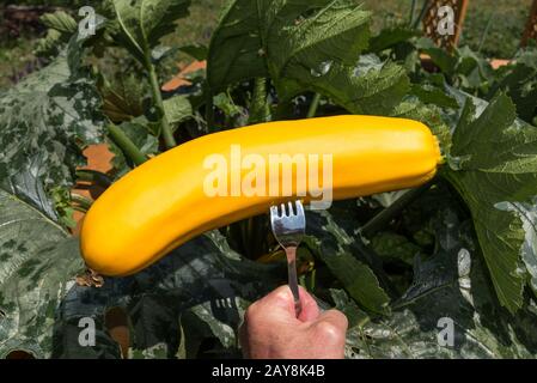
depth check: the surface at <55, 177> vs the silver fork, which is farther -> the surface at <55, 177>
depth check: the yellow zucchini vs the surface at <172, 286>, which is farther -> the surface at <172, 286>
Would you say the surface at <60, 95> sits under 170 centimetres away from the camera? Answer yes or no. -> yes
